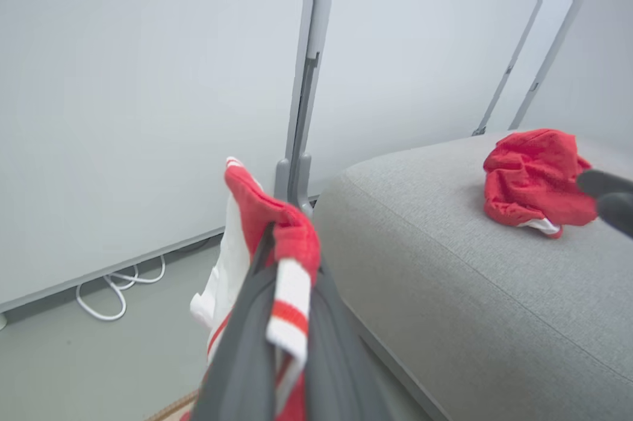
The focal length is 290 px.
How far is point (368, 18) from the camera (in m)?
0.698
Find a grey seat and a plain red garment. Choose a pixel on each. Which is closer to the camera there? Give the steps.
Grey seat: at (524, 320), depth: about 32.9 cm
Plain red garment: at (534, 164), depth: about 40.2 cm
Depths: 32.9 < 40.2
Answer: grey seat
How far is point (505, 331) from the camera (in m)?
0.338
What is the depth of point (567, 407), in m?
0.291
